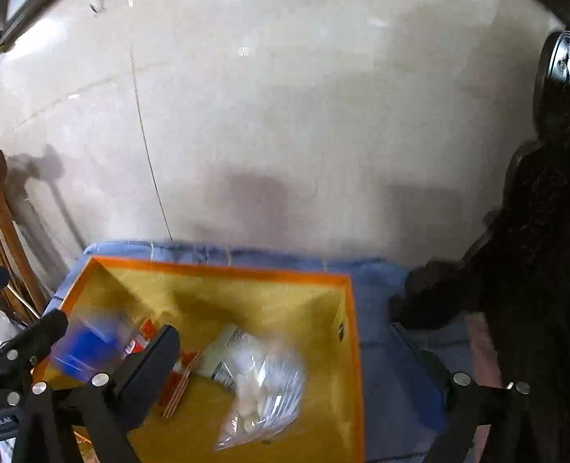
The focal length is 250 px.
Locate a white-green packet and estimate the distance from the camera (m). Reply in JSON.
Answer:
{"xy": [223, 357], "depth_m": 0.271}

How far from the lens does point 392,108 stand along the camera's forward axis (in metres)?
0.233

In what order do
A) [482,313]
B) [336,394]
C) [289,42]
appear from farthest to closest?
1. [482,313]
2. [336,394]
3. [289,42]

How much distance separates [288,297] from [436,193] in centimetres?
23.1

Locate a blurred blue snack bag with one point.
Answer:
[88,344]

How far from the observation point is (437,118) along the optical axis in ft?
0.745

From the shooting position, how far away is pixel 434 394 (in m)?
0.057

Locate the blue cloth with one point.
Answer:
(388,344)

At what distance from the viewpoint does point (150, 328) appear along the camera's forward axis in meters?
0.287

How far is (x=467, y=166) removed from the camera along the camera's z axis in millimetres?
251

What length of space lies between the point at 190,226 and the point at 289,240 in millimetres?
157

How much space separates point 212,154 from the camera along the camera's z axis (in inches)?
11.76

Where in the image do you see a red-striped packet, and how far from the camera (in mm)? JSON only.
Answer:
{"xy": [176, 385], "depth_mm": 241}

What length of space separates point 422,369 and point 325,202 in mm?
267

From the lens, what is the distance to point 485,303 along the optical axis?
0.272 meters

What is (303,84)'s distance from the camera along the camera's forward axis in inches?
9.18

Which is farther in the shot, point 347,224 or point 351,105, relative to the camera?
point 347,224

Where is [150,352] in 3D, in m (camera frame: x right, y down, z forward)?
(-0.048, 0.042, 0.074)

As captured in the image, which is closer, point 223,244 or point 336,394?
point 336,394

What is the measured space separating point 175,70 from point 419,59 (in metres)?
0.267

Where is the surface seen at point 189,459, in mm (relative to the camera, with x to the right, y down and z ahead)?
(-103, 242, 174)
